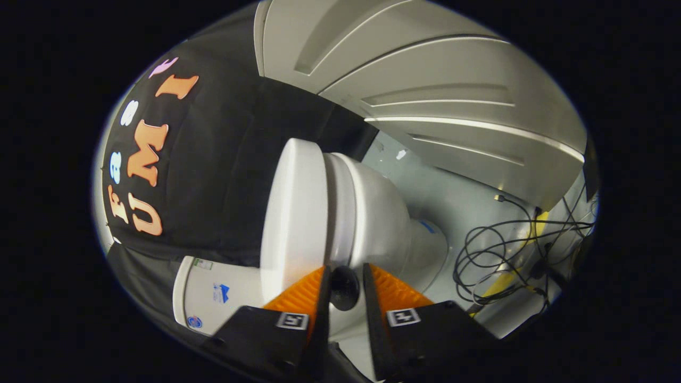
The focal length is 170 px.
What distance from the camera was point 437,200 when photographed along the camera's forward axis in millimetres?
479

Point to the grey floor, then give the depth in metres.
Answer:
(452, 197), 0.436 metres

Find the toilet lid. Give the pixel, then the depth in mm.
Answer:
(293, 212), 143 mm

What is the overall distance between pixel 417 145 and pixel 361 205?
30.9 centimetres

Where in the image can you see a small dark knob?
(345,287)

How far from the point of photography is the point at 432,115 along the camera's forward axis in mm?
209

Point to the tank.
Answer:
(212, 292)

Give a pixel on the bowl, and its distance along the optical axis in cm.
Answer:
(378, 212), 17.4 cm

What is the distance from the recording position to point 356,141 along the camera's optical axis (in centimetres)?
120.9

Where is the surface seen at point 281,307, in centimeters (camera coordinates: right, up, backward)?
(-3.8, -7.7, -7.4)

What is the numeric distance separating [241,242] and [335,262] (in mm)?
1363

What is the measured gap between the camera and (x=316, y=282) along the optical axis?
11.3cm

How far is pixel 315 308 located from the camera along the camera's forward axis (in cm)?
7.7

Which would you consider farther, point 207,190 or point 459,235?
point 207,190

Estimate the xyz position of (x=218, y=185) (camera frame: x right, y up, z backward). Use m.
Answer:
(-0.803, 0.061, -0.863)

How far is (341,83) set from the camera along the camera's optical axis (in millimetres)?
226

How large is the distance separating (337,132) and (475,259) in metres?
1.113

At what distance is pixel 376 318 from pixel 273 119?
106.8 centimetres

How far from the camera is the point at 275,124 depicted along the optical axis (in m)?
0.875

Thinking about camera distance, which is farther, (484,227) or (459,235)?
(459,235)

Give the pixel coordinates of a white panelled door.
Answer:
(452,74)

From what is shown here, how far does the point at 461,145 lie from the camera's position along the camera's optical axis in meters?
0.236

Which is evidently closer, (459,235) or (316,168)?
(316,168)
